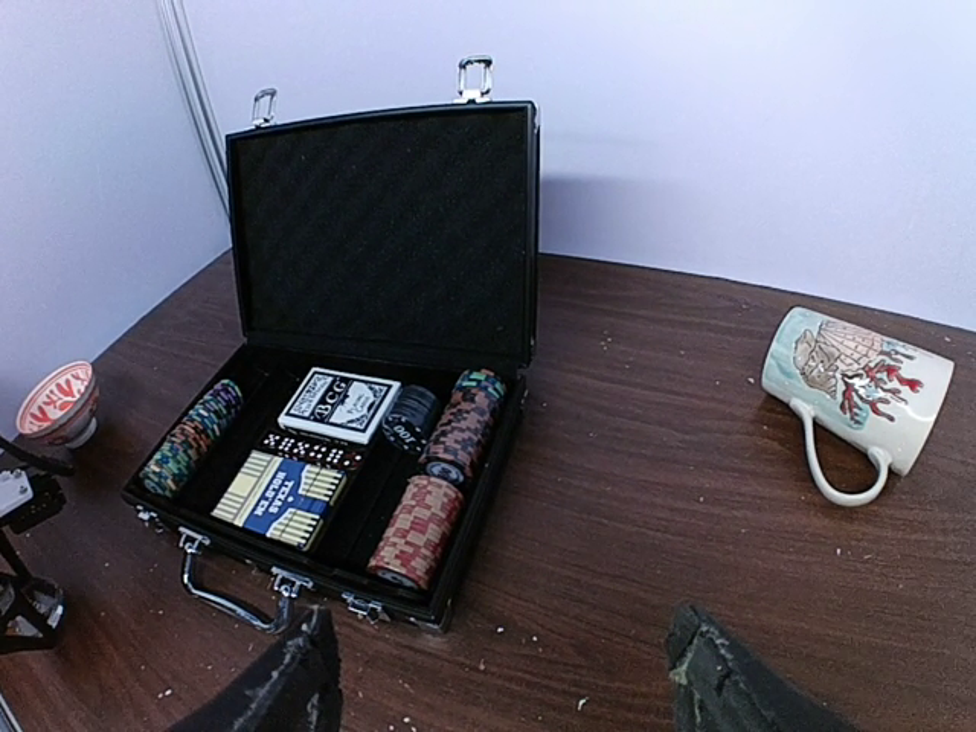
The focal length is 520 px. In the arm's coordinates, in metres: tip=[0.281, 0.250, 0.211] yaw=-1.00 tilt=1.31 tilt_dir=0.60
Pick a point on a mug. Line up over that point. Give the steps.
Mug: pixel (859, 382)
Spot straight below the gripper: below the picture
Offset right in the picture ~ 0.237 m
Offset up in the picture ~ 0.188 m
Picture right, in the arm's axes = (cos(yaw), sin(yaw)) = (cos(-1.00), sin(-1.00)) = (0.540, -0.841)
Picture up, in the arm's axes = (-sin(yaw), cos(yaw)) = (0.841, 0.540)
Move = offset right * picture right + offset up * picture up = 0.237 * (0.540, -0.841) + 0.188 * (0.841, 0.540) = (0.286, -0.098) m
Goal = tip + move = (0.281, 0.250) + (0.286, -0.098) = (0.567, 0.152) m
Distance to move = sqrt(0.286**2 + (-0.098)**2) = 0.302 m
Lined up before the move (within 0.02 m)? 0.302 >= 0.02, so no
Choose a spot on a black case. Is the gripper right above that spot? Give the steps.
Black case: pixel (385, 227)
Spot straight below the gripper: below the picture
Offset right in the picture ~ -0.102 m
Offset up in the picture ~ 0.354 m
Picture right, in the arm's axes = (cos(yaw), sin(yaw)) = (cos(-1.00), sin(-1.00)) = (0.540, -0.841)
Picture up, in the arm's axes = (-sin(yaw), cos(yaw)) = (0.841, 0.540)
Move = offset right * picture right + offset up * picture up = -0.102 * (0.540, -0.841) + 0.354 * (0.841, 0.540) = (0.243, 0.277) m
Goal = tip + move = (0.281, 0.250) + (0.243, 0.277) = (0.524, 0.527) m
Distance to move = sqrt(0.243**2 + 0.277**2) = 0.368 m
Lined up (within 0.02 m)? 0.368 >= 0.02, so no
